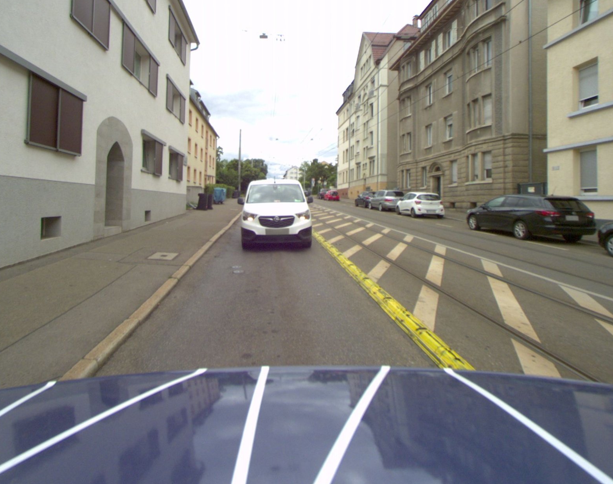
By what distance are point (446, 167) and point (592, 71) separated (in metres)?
11.9

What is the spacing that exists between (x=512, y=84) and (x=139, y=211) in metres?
19.2

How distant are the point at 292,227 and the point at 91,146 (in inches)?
205

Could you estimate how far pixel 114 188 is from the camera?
9.58 meters

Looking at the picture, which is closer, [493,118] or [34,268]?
[34,268]

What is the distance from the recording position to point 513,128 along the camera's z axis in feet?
62.5

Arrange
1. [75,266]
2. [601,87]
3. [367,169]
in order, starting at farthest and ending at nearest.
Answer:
[367,169] > [601,87] > [75,266]

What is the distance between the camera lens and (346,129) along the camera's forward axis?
179ft

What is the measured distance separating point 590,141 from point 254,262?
13.9 m

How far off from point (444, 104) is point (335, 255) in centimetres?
2180

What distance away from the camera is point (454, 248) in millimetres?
10524

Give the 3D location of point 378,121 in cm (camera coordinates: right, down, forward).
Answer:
(775, -1334, 3900)

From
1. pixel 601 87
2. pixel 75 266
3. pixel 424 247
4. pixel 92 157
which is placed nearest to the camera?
pixel 75 266

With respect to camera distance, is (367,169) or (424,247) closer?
(424,247)

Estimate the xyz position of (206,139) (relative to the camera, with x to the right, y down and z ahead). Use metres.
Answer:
(-11.69, -11.79, 38.91)

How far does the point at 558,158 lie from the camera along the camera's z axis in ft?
51.8

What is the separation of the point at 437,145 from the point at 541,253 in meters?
18.8

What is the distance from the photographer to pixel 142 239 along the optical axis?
9802mm

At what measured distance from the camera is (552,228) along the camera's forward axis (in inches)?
446

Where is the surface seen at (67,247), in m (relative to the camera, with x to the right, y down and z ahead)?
(-5.05, 0.12, 7.06)

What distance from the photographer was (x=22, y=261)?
18.7 feet

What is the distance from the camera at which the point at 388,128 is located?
1511 inches

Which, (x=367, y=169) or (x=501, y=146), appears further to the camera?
(x=367, y=169)
